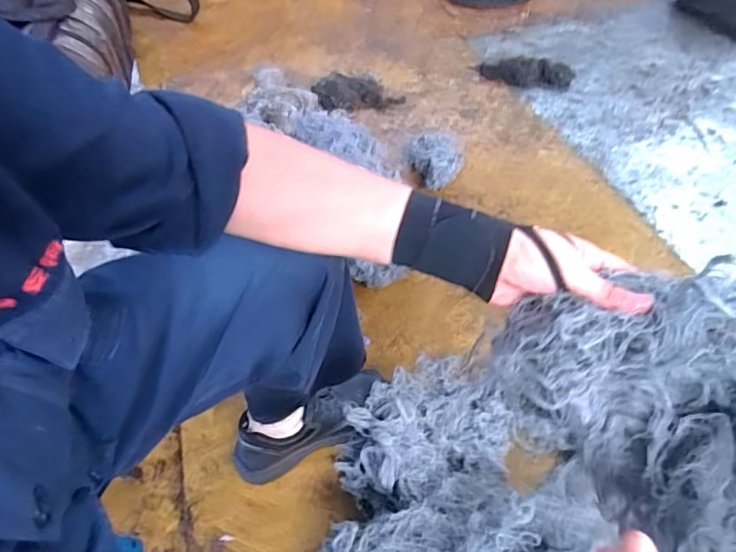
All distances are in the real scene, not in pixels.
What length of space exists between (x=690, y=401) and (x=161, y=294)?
414 mm

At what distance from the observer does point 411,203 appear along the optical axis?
37.5 centimetres

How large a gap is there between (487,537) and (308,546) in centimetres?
26.2

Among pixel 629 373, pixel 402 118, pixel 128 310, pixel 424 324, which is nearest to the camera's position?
pixel 629 373

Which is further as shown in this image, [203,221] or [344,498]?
[344,498]

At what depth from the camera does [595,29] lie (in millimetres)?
1645

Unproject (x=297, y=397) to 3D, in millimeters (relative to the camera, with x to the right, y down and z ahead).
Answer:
(-83, 143, 607)

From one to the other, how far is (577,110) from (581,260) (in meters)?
1.152

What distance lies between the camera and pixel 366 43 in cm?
168.5

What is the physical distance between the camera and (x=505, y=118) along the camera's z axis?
1353mm

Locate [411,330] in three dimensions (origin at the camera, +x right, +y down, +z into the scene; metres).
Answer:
(0.084, 0.103, 0.973)

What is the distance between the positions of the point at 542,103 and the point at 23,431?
140.7 centimetres

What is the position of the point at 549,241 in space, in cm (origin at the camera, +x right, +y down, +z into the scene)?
(13.3, -2.6, 37.0)

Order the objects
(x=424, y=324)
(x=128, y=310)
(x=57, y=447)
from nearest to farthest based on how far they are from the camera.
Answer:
(x=57, y=447) < (x=128, y=310) < (x=424, y=324)

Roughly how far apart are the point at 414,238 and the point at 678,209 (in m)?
0.968

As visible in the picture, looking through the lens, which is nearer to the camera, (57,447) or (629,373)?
(57,447)

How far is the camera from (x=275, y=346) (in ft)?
1.644

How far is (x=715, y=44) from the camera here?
1.509 meters

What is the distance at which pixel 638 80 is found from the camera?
142.4cm

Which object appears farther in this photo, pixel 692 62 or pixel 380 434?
pixel 692 62

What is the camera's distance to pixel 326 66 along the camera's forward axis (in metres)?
1.611

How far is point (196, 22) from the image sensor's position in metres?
1.970

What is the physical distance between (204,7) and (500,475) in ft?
6.823
